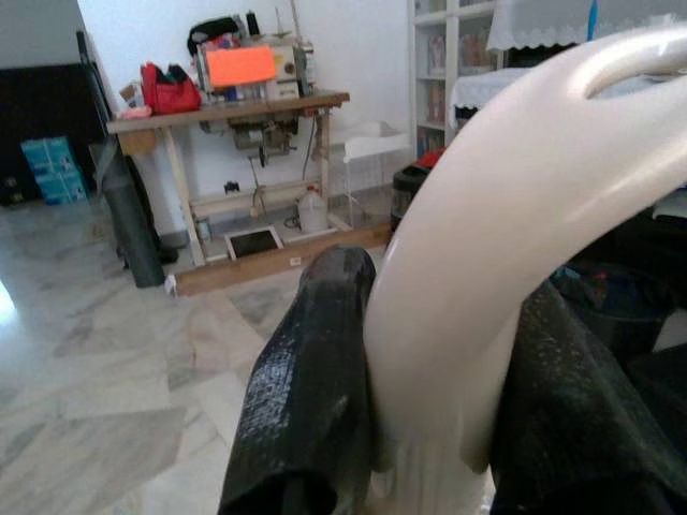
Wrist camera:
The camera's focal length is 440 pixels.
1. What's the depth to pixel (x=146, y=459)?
108.5 centimeters
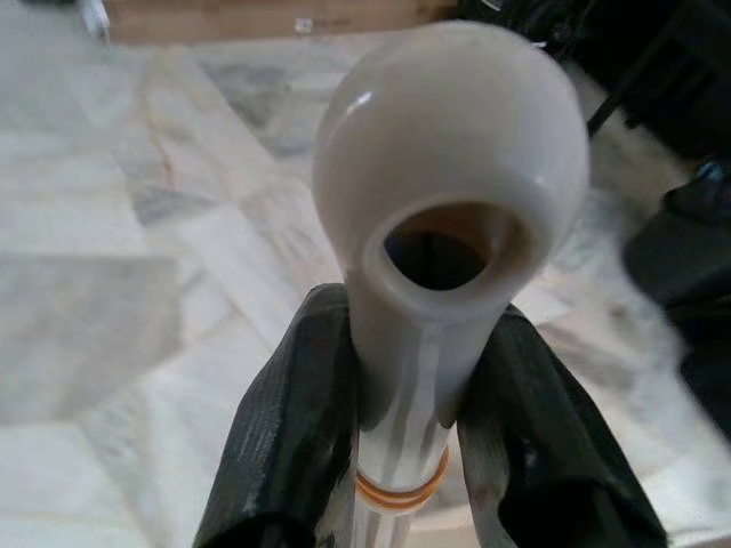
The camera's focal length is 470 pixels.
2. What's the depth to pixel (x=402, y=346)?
6.5 centimeters
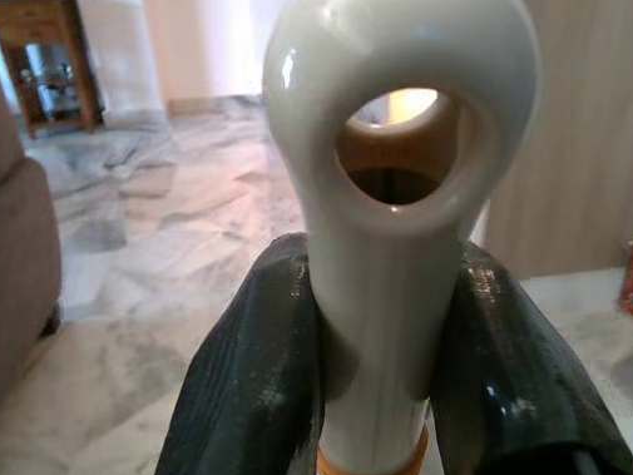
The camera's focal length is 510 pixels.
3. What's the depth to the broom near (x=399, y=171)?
7.0 centimeters
